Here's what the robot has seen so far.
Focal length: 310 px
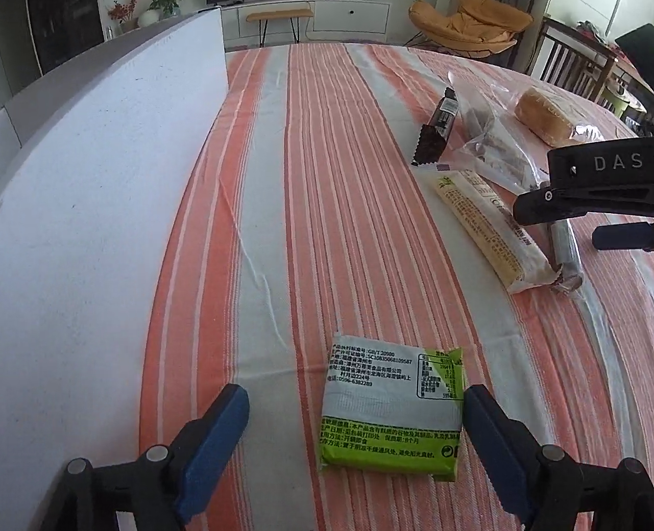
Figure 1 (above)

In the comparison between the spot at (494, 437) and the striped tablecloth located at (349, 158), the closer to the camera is the spot at (494, 437).
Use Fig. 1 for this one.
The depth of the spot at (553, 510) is 39 millimetres.
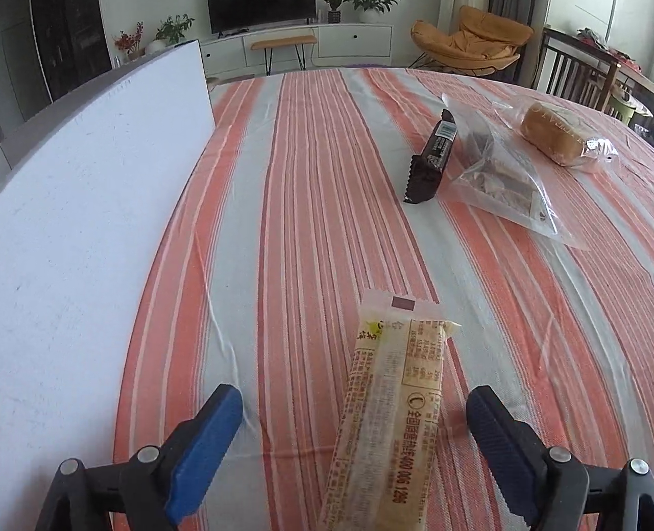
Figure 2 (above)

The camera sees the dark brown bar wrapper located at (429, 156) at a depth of 188 millimetres.
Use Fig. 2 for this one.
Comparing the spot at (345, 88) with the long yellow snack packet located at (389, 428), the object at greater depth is the spot at (345, 88).
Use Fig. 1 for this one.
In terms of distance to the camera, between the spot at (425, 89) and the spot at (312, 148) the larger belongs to the spot at (425, 89).
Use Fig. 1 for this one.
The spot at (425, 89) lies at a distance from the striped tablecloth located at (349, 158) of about 188 millimetres.
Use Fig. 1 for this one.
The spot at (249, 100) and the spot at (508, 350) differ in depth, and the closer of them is the spot at (508, 350).
